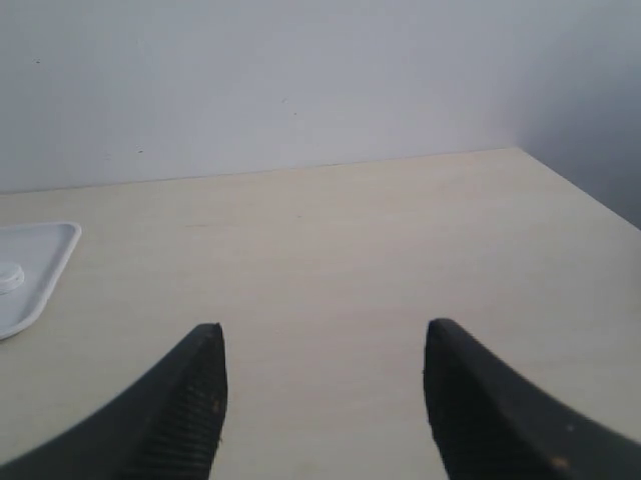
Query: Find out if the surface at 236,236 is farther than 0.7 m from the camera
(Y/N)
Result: N
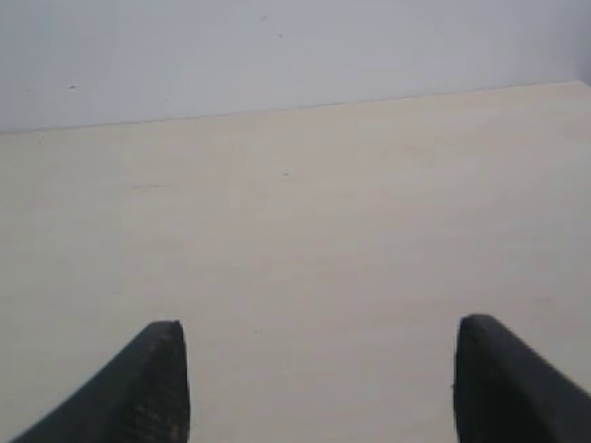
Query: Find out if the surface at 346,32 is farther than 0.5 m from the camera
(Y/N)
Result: Y
